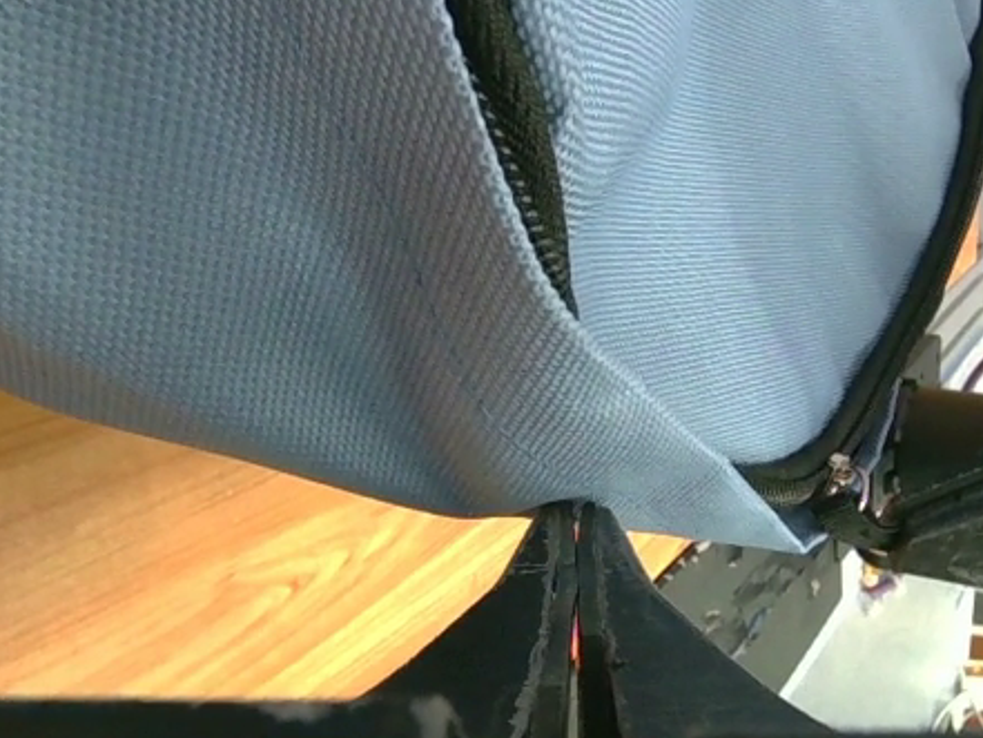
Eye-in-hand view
lateral move to align with the bag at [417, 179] - Left 16mm.
forward fingertip travel left to the black zip at [839, 440] - 48mm.
required lateral move for the black zip at [839, 440] - Right.
